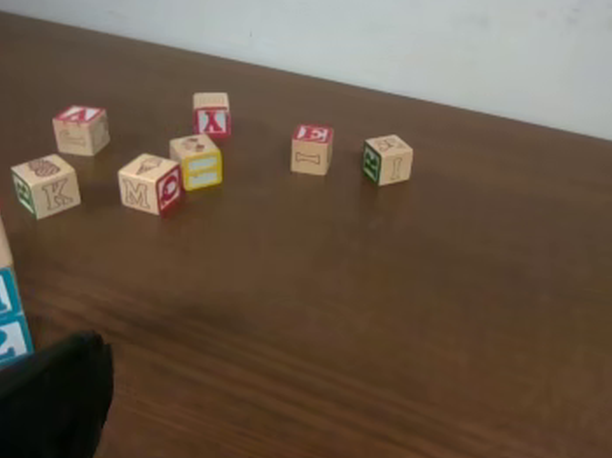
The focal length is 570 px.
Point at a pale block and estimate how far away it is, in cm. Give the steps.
Position in the image: (44, 179)
Edges: (38, 160), (55, 211)
Size in the image = sqrt((55 - 38)**2 + (211 - 160)**2) = 54 px
Physical size ~ 3.8 cm
Distance = focal length * physical size / size in the image = 570 * 3.8 / 54 = 40.1 cm
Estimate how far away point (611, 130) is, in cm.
60.7
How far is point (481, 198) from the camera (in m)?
0.48
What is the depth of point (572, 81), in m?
0.59
